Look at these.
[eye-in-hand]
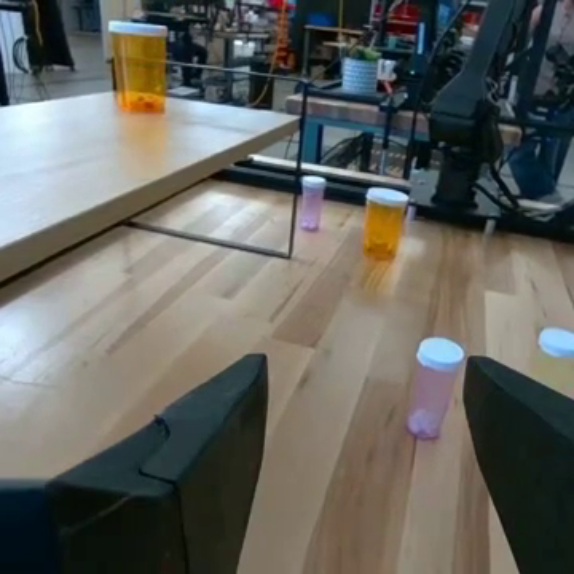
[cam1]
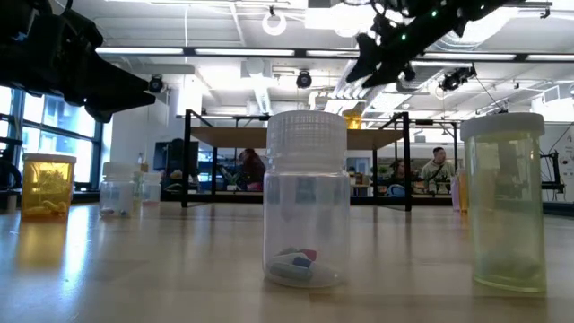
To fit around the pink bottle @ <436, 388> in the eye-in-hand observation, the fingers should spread 2.4 centimeters.
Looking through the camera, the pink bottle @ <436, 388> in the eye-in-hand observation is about 30.8 centimeters away.
